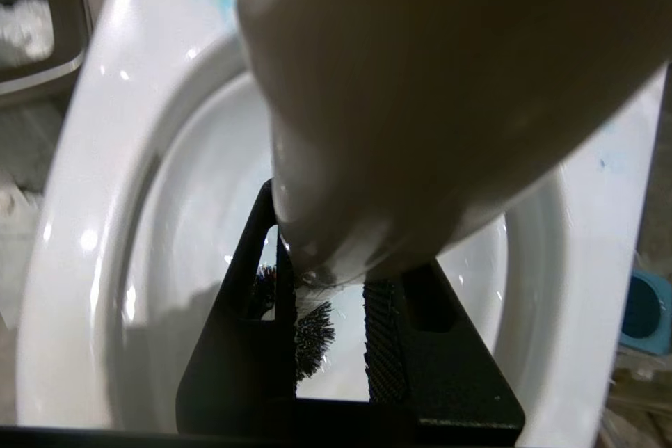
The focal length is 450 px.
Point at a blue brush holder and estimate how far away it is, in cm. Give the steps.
Location: (646, 306)
Edge pixels: (642, 353), (657, 275)
Size in the image = sqrt((657 - 642)^2 + (353 - 275)^2) = 79 px
True size: about 10.3 cm
Distance from the camera = focal length * true size / size in the image = 450 * 10.3 / 79 = 58.7 cm
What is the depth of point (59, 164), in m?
0.263
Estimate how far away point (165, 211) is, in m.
0.325
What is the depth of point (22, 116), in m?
0.422
